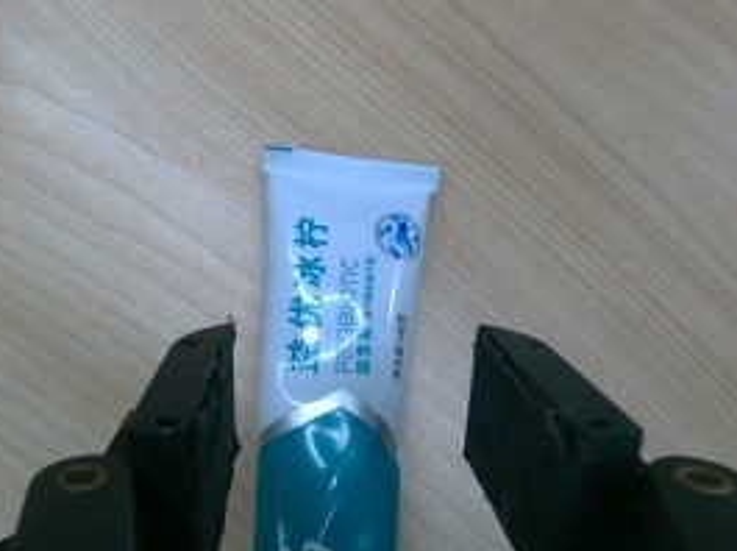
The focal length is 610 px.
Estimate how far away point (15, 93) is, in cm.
16.6
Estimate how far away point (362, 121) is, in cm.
16.8
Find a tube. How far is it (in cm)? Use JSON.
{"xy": [340, 418], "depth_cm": 14.1}
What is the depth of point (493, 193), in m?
0.17
